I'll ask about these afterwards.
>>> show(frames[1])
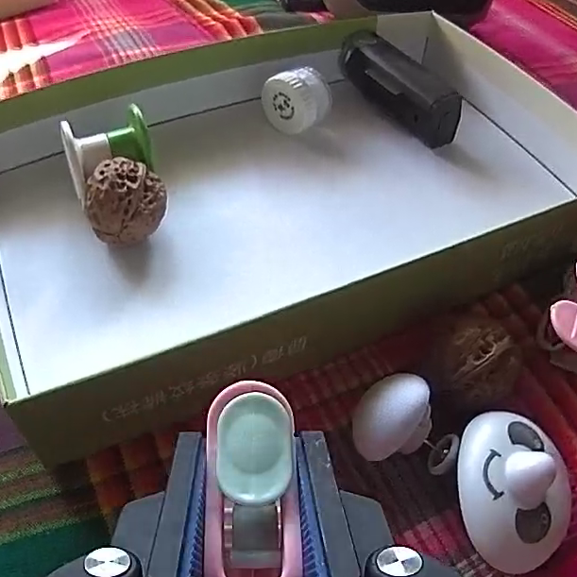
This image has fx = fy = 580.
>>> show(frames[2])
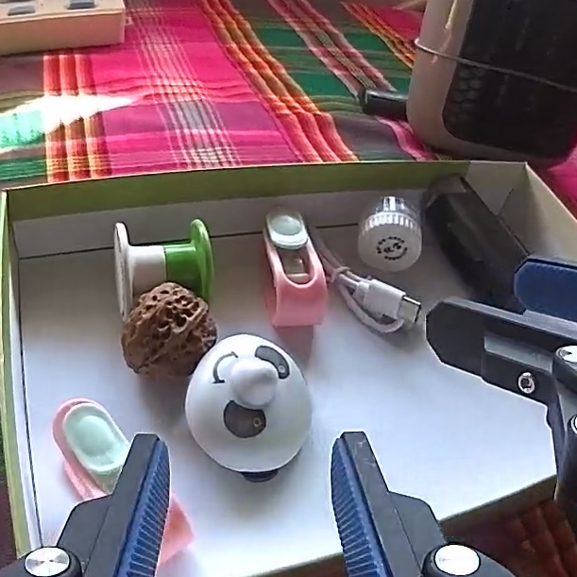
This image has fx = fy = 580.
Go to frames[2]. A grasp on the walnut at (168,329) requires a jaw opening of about 26 mm.
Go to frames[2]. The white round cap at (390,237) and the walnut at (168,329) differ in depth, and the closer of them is the walnut.
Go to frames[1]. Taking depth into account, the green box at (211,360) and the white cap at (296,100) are 135 mm apart.
